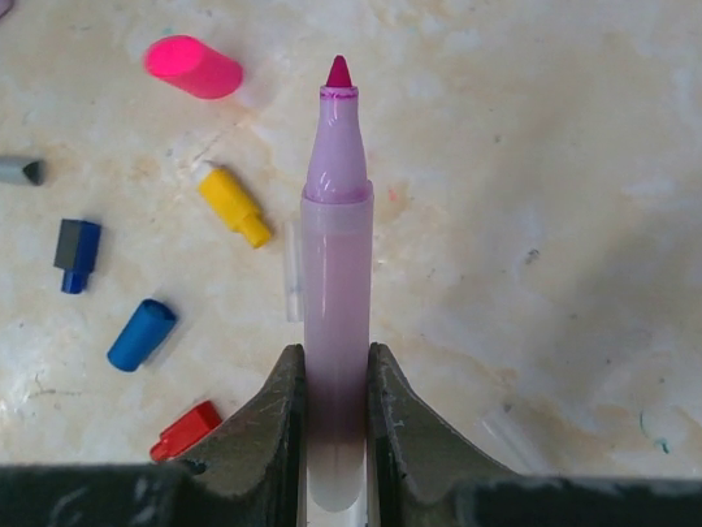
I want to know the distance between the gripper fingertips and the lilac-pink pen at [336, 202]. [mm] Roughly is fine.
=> 56
